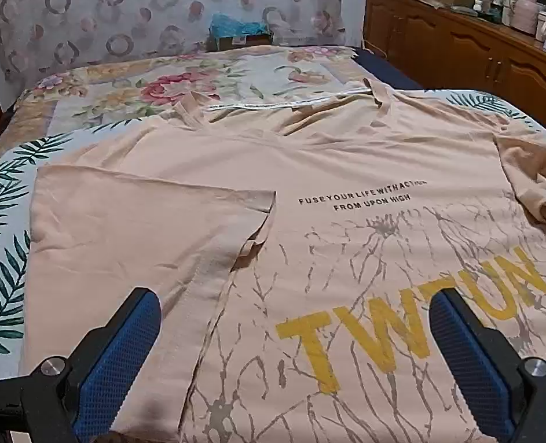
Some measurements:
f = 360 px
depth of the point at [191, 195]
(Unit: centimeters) Looks like 25.6 centimeters.
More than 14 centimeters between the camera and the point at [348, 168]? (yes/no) yes
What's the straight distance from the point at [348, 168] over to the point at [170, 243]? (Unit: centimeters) About 15.3 centimeters.
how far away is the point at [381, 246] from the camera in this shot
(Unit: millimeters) It's 217 millimeters away.
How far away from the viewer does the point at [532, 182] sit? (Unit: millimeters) 258 millimeters or so.
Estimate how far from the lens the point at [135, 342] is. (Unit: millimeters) About 94 millimeters.
